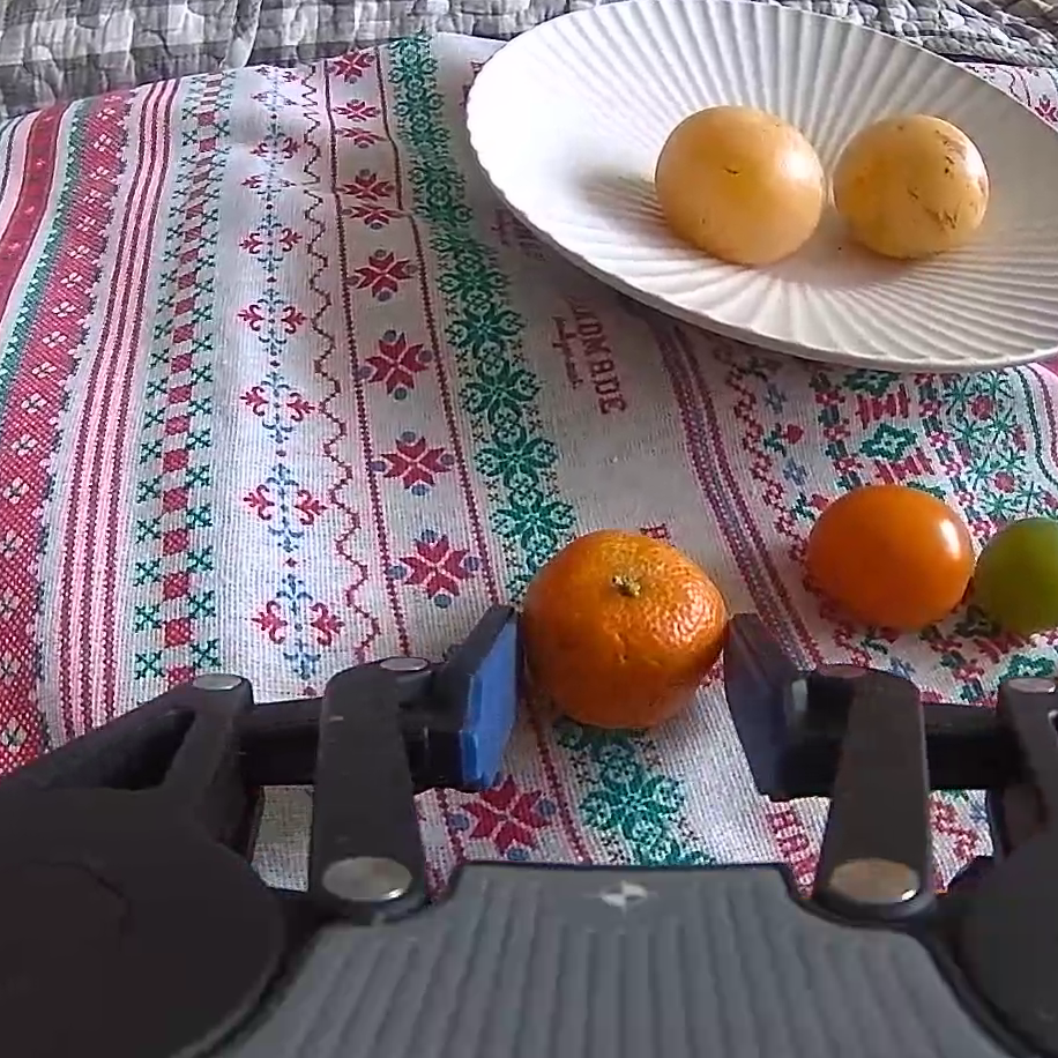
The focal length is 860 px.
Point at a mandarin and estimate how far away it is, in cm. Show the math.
Position in the image: (619, 623)
Opposite edges: (563, 711), (673, 547)
Apparent size = sqrt((673 - 563)**2 + (711 - 547)**2) = 197 px
Real size ~ 3.4 cm
Distance = focal length * real size / apparent size = 860 * 3.4 / 197 = 14.8 cm
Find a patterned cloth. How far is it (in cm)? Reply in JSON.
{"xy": [105, 399], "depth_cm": 18.8}
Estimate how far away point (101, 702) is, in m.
0.137
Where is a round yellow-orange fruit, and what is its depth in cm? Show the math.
Position in the image: (740, 185)
Opposite edges: (659, 157), (822, 211)
Apparent size = sqrt((822 - 659)**2 + (211 - 157)**2) = 172 px
Real size ~ 4.8 cm
Distance = focal length * real size / apparent size = 860 * 4.8 / 172 = 24.0 cm
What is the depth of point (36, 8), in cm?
25.9
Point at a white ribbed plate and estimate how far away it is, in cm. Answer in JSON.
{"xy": [574, 106], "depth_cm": 26.5}
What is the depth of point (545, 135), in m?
0.247
